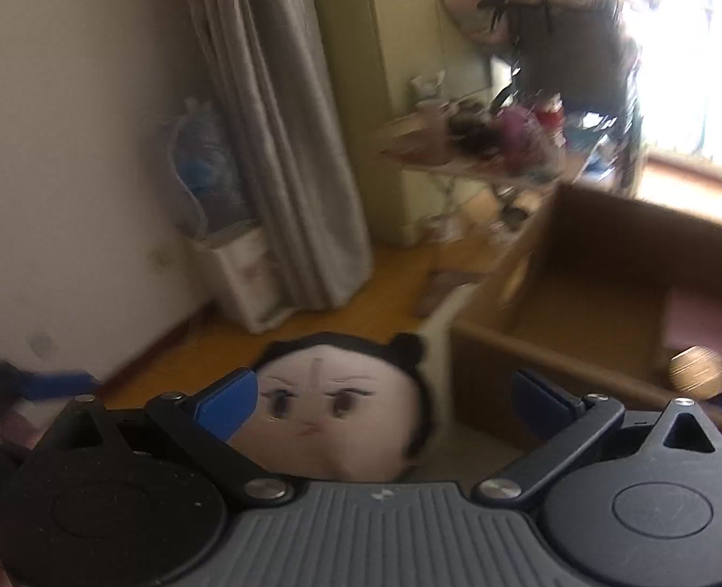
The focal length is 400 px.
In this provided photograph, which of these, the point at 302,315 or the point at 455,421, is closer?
the point at 455,421

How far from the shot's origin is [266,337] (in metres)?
1.469

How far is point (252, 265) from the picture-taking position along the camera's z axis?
1358 millimetres

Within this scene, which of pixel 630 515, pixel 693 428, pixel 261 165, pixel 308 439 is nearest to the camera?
pixel 630 515

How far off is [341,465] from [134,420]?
8.36 inches

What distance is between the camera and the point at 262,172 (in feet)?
3.854

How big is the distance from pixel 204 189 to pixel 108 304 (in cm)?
57.9

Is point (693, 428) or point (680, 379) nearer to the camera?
point (693, 428)

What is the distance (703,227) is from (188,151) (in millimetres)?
1320

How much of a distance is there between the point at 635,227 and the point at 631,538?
48.5 cm

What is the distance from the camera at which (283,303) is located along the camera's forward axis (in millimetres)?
1514

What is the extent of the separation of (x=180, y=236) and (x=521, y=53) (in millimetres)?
1502

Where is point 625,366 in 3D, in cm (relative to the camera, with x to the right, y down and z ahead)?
(28.4, 8.0, 35.9)

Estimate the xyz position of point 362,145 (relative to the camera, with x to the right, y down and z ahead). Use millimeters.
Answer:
(2, -568, 1468)

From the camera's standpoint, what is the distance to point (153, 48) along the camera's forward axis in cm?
104.1

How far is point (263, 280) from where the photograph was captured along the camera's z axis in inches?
55.57

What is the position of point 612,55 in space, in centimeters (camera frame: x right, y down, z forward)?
(87.7, -84.8, 102.1)

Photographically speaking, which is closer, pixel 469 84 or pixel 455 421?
pixel 455 421

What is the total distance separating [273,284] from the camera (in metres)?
1.450

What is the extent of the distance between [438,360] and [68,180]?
4.316 ft

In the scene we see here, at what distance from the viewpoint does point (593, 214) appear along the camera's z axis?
43.8 centimetres

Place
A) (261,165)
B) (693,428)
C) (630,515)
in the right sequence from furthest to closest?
(261,165) → (693,428) → (630,515)

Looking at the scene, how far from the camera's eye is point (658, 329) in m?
0.387
